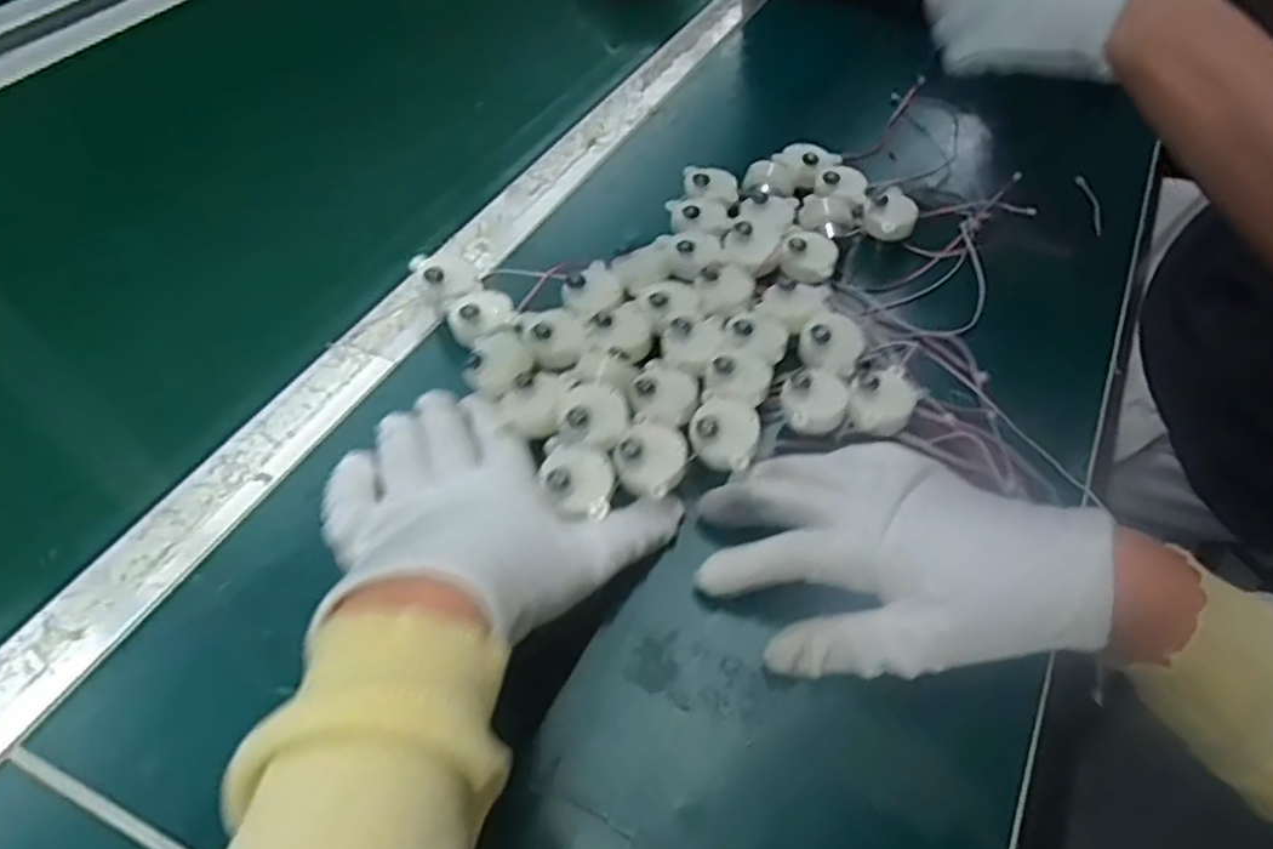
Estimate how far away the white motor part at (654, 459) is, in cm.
36.0
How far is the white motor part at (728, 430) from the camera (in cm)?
36.9
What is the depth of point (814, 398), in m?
0.37
